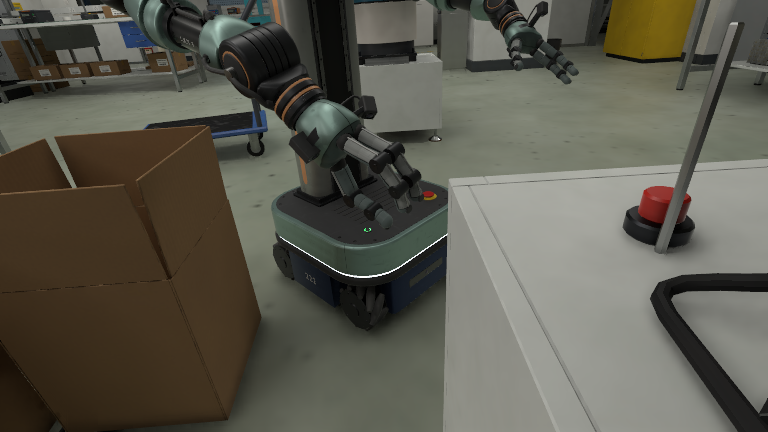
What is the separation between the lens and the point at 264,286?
3.818 feet

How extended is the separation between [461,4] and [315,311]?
91.6 centimetres

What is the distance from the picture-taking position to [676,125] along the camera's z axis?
2.308m

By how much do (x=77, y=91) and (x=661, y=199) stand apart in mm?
6755

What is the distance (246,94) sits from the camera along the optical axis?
0.453 meters

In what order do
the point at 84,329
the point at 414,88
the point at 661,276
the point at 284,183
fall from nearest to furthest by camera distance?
the point at 661,276
the point at 84,329
the point at 284,183
the point at 414,88

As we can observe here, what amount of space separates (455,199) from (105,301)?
2.037 feet

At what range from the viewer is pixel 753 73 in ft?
11.572

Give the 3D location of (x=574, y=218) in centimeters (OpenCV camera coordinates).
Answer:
(13.1, 0.2, 26.3)

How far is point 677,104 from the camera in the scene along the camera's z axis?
107.49 inches

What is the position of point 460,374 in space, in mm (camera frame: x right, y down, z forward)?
(67, 140, 336)

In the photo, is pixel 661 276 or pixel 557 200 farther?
pixel 557 200

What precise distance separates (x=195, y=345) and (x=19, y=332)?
0.284 metres

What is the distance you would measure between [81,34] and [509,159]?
20.538 feet

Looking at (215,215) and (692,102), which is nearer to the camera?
(215,215)

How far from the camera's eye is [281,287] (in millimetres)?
1155

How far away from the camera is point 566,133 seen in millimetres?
2299

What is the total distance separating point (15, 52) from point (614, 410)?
7416 millimetres

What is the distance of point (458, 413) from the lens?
0.362 meters

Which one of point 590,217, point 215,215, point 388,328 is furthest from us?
point 388,328

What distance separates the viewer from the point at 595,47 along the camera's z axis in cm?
602.9

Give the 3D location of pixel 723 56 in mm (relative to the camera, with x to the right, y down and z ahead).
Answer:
(152, -72, 171)
